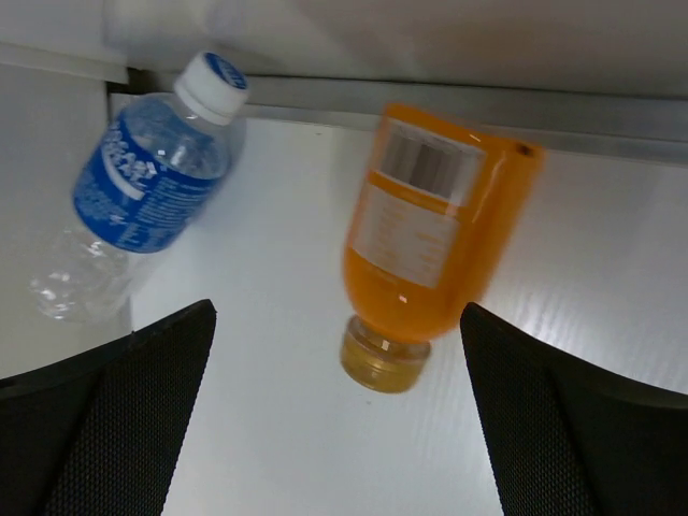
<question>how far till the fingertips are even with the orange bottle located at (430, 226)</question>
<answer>0.9 in.</answer>
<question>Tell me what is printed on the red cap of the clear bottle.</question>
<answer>The cap on the clear bottle isn't red; it is white with a blue top.</answer>
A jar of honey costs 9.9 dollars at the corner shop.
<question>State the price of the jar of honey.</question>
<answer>9.9 dollars</answer>
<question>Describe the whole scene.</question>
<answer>Two items lie on a pale surface beside light-coloured walls: a clear plastic bottle with a blue label, and an orange bottle-shaped item with a barcode facing up. Two dark, ridged gripper fingers reach in from the bottom corners.</answer>
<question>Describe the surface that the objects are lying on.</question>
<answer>They are lying on a plain, smooth, pale surface with raised walls along the edges.</answer>
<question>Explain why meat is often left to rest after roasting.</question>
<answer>Resting helps the meat hold on to its juices, so less runs out when it is cut.</answer>
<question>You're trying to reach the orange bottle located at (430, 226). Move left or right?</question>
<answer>Right.</answer>
